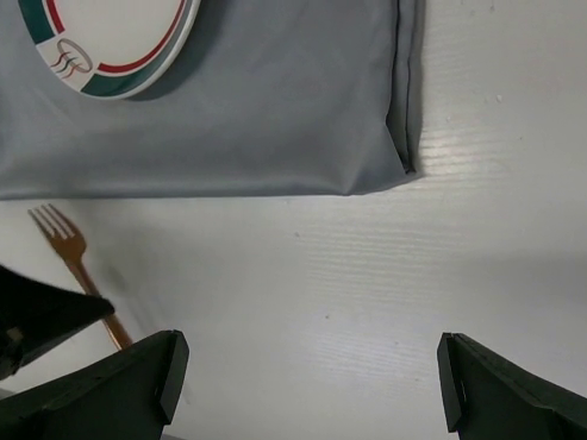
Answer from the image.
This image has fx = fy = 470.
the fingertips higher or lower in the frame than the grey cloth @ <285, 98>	lower
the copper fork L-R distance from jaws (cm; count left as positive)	26
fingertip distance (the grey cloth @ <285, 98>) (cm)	21
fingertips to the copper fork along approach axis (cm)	25
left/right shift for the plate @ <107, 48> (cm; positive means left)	17
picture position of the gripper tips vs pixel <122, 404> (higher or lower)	higher
